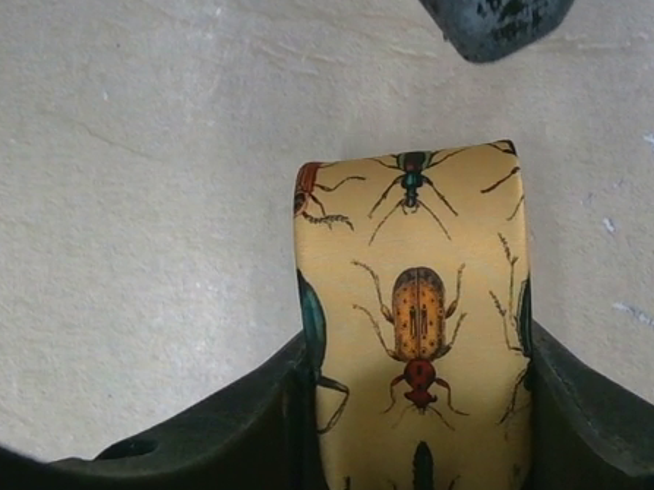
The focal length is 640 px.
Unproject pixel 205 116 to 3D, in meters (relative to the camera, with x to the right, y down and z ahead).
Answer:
(-0.028, -0.030, 0.156)

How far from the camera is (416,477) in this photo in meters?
0.11

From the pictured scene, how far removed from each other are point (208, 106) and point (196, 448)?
0.10m

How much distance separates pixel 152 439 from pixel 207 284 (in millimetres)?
80

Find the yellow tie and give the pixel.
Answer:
[417, 266]

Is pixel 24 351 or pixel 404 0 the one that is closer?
pixel 404 0

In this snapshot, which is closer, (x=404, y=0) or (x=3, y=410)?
(x=404, y=0)

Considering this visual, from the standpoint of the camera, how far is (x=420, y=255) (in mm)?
111

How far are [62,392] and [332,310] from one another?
8.9cm

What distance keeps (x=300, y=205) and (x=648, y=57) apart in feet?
0.29

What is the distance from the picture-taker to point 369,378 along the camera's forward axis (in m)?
0.11

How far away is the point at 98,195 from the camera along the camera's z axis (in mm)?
162

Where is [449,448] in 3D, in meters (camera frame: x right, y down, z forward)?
(0.022, 0.036, 0.110)

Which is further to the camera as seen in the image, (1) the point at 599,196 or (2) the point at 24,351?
(2) the point at 24,351

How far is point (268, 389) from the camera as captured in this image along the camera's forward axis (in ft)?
0.33

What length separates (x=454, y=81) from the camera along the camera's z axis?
0.15m

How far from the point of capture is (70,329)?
0.17m

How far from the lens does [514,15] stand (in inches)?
2.65
